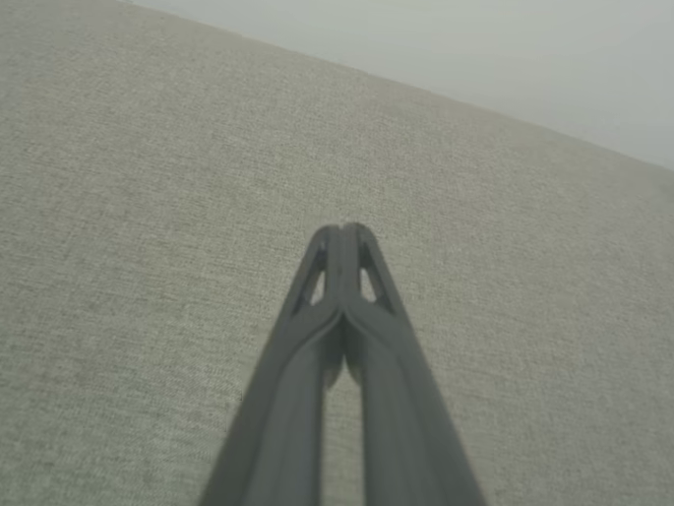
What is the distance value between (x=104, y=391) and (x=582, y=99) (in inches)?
25.96

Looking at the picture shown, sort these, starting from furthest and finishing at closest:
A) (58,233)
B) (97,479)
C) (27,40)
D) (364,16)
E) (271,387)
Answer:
(364,16)
(27,40)
(58,233)
(97,479)
(271,387)

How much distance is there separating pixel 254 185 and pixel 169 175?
46mm

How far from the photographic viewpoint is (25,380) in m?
0.183

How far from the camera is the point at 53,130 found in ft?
0.885

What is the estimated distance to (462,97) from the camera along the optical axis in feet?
2.095

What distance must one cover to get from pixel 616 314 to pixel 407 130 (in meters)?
0.198

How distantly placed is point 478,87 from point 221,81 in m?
0.398

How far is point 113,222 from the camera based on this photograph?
236 mm

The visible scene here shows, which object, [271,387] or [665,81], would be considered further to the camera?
[665,81]

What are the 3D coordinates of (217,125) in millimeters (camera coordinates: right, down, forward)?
(-77, -83, 310)

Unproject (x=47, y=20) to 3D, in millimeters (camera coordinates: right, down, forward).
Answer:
(-225, -181, 367)

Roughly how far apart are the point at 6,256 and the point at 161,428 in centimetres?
10.2

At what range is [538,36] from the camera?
0.573 meters

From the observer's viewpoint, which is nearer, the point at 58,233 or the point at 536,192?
the point at 58,233

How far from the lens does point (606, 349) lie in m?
0.262

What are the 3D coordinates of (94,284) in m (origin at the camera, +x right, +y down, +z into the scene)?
(-0.103, 0.013, 0.213)

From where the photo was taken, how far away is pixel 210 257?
236 millimetres

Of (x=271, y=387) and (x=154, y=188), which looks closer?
(x=271, y=387)

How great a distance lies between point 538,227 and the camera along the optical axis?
321mm

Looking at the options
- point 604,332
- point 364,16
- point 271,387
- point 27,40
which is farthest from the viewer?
point 364,16

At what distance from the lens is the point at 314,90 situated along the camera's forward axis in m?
0.388

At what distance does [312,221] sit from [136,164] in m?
0.101
